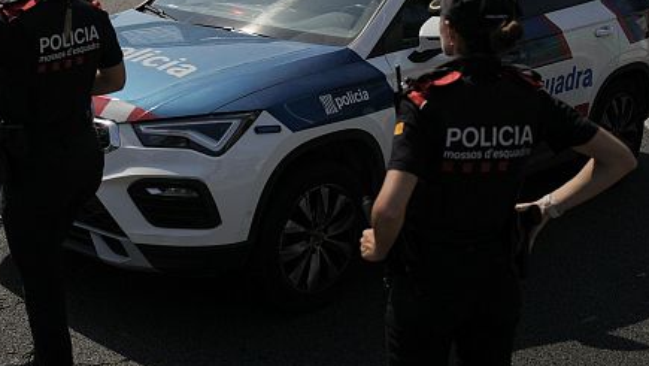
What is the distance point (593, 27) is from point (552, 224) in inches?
46.1

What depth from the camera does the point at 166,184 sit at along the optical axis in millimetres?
4650

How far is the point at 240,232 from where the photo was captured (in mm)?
4719

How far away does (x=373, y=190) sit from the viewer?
17.6 feet

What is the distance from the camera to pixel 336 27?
5.60m

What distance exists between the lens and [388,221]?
9.99 feet

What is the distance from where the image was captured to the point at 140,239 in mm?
4679

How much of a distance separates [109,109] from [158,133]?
272 millimetres

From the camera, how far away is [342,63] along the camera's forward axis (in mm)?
5299

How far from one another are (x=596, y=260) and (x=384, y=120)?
1.44 meters

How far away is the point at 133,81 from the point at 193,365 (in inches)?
51.1

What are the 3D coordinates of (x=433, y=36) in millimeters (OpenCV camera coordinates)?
(425, -573, 4492)

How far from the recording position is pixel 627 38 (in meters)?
6.95

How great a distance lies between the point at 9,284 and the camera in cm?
520

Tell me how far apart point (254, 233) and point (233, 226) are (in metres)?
0.12

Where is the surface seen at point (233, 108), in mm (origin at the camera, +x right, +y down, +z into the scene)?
(-383, -314, 4780)

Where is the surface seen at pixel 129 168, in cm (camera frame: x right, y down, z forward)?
(-81, -6, 468)

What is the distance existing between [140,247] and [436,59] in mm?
1729
